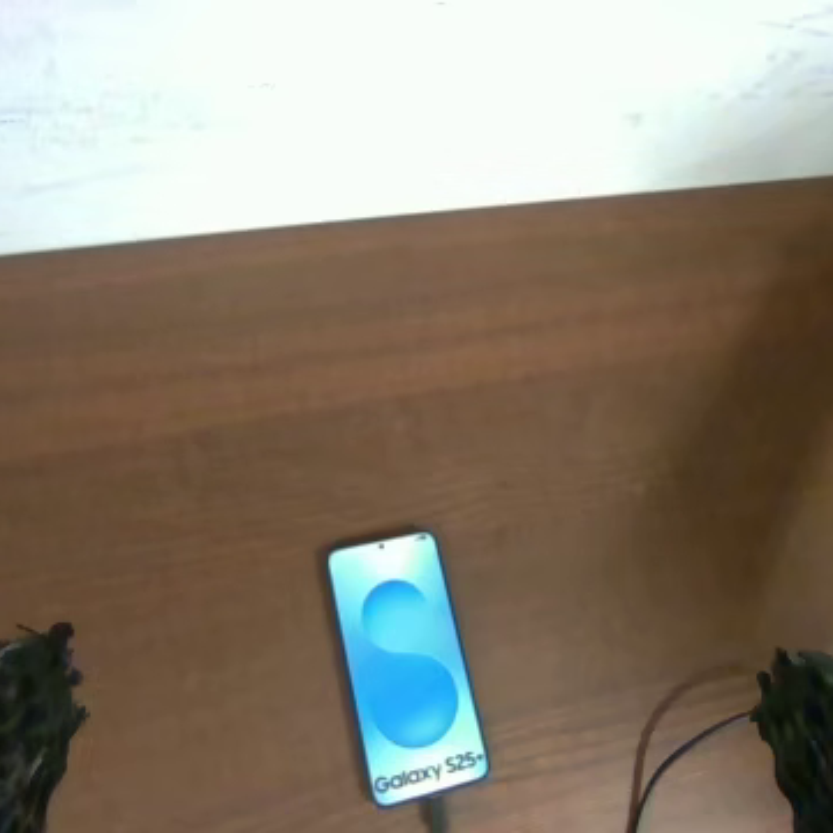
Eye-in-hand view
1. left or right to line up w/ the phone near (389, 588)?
Left.
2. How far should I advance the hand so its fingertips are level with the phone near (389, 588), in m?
0.320 m.
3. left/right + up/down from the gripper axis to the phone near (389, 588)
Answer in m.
0.029 m left, 0.242 m down.
